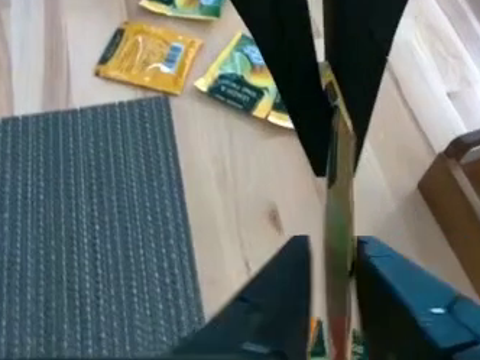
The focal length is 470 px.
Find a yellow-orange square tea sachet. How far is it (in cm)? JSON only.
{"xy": [149, 54], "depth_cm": 39.9}
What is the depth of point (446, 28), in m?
0.456
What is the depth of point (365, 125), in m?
0.114
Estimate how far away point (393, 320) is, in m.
0.078
